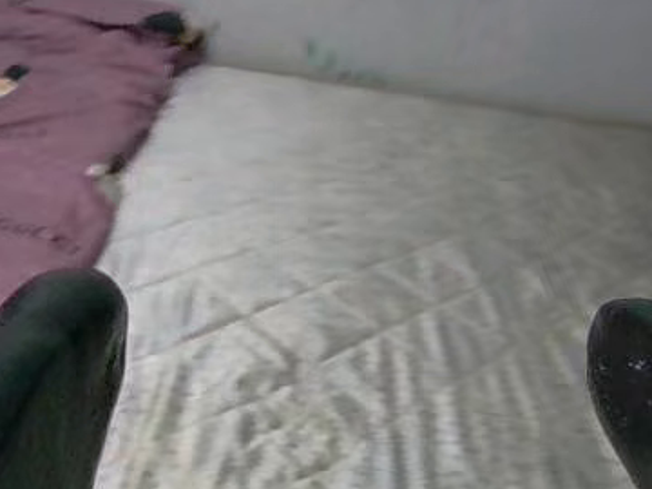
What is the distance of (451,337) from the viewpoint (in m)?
0.76

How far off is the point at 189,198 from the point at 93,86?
29.5cm

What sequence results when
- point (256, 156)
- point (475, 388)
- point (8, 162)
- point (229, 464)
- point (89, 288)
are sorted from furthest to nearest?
point (256, 156) → point (8, 162) → point (475, 388) → point (229, 464) → point (89, 288)

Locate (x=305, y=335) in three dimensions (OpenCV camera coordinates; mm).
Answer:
(-21, 90, 720)

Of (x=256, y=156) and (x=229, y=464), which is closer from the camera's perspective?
(x=229, y=464)

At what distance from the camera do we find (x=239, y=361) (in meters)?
0.67

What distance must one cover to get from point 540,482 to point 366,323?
9.22 inches

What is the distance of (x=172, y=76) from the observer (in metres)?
1.25

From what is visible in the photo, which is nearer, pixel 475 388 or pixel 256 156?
pixel 475 388

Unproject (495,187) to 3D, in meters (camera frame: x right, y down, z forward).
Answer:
(0.251, -0.084, 1.106)

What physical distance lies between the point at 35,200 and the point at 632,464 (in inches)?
31.89

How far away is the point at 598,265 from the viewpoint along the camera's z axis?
3.115ft

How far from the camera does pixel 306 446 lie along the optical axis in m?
0.60

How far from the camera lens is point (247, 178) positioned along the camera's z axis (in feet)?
3.26

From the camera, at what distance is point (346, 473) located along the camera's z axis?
577mm

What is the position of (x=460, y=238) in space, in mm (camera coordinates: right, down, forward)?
(172, -7, 951)

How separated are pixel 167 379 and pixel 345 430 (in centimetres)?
15.9

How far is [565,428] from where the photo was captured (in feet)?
2.19

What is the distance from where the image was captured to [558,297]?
0.86 metres

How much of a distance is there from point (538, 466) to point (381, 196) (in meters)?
0.48

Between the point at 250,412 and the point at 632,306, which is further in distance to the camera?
the point at 250,412

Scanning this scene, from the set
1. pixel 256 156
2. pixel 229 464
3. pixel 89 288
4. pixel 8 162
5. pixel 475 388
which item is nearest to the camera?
pixel 89 288

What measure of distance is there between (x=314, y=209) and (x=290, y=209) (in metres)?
0.03
